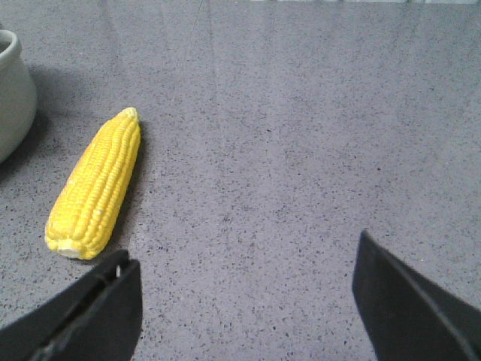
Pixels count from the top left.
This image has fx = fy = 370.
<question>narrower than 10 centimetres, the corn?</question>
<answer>yep</answer>
